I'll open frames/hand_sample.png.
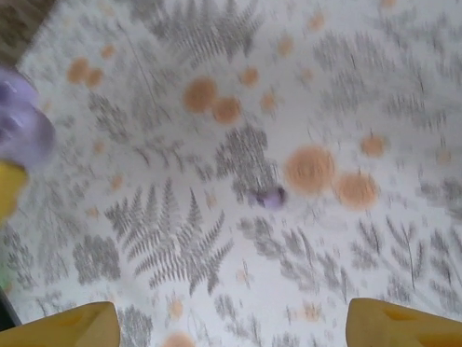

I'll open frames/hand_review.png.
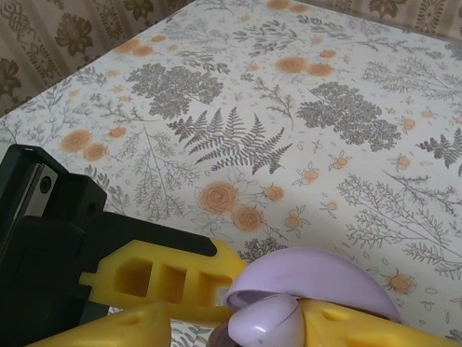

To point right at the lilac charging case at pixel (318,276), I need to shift 22 millimeters to the right and 9 millimeters up.
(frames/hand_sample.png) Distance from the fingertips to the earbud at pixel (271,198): 209 millimeters.
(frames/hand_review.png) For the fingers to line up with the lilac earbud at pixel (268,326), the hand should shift 8 millimeters to the right.
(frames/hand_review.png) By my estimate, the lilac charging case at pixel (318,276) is 93 millimeters from the camera.
